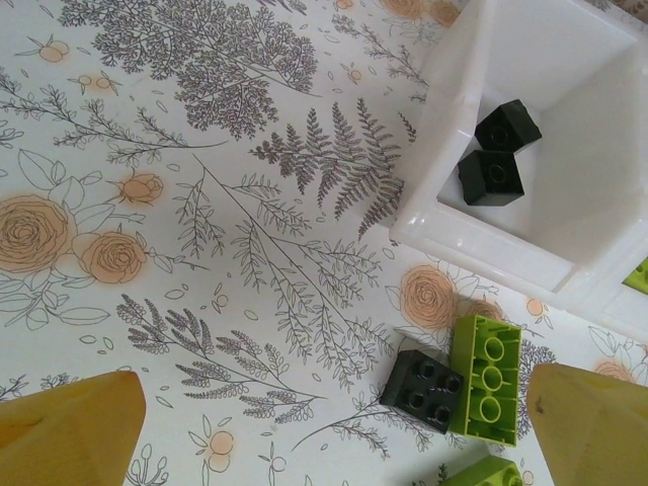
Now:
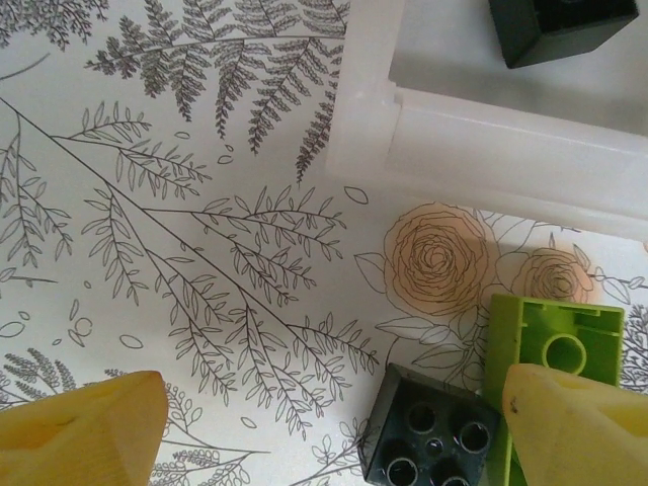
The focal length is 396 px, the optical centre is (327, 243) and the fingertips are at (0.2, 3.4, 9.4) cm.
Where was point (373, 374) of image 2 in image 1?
[390, 356]
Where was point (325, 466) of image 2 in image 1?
[359, 412]
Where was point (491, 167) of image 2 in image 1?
[468, 244]
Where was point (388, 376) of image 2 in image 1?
[401, 356]
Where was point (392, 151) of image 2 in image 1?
[428, 228]
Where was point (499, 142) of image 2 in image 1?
[474, 233]
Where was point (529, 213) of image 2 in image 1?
[480, 270]
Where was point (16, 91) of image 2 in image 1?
[206, 156]
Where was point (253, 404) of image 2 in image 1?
[320, 366]
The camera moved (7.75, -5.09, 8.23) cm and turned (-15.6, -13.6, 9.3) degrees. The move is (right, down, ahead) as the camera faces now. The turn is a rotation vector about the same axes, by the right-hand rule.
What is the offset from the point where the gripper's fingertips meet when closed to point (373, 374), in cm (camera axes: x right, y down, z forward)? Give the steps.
In image 1: (390, 356)
Lens distortion: small
Corrected for the turn = (390, 356) rotated by (15.6, 13.6, -9.3) degrees = (498, 229)
Shift in y = 229 − 374 = -145 px
Pixels from centre = 229 − 243 = -14 px
Depth = (focal length × move down − pixels from centre × move ahead) ÷ shift = (396 × (-5.09) − (-14) × 8.23) ÷ (-145) = (-2015.64 − (-115.22)) ÷ (-145) = -1900.42 ÷ (-145) = 13.1 cm
Right of the camera = (x − centre x) × depth ÷ focal length = (373 − 327) × 13.1 ÷ 396 = 1.5 cm
Down from the camera = (y − centre y) × depth ÷ focal length = (374 − 243) × 13.1 ÷ 396 = 4.3 cm
Offset = (right, down, depth) − fingertips = (1.5, 4.3, 13.1) − (0.2, 3.4, 9.4) = (1.3, 0.9, 3.7) cm
Is that point where the fingertips would close? no
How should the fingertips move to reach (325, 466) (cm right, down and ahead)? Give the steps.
In image 1: (359, 412)
Lens distortion: small
Corrected for the turn = (359, 412) rotated by (15.6, 13.6, -9.3) degrees = (470, 286)
Shift in y = 286 − 466 = -180 px
Pixels from centre = 286 − 243 = 43 px
Depth = (focal length × move down − pixels from centre × move ahead) ÷ shift = (396 × (-5.09) − 43 × 8.23) ÷ (-180) = (-2015.64 − 353.89) ÷ (-180) = -2369.53 ÷ (-180) = 13.2 cm
Right of the camera = (x − centre x) × depth ÷ focal length = (325 − 327) × 13.2 ÷ 396 = -0.1 cm
Down from the camera = (y − centre y) × depth ÷ focal length = (466 − 243) × 13.2 ÷ 396 = 7.4 cm
Offset = (right, down, depth) − fingertips = (-0.1, 7.4, 13.2) − (0.2, 3.4, 9.4) = (-0.3, 4.0, 3.8) cm
Is that point where the fingertips would close? no
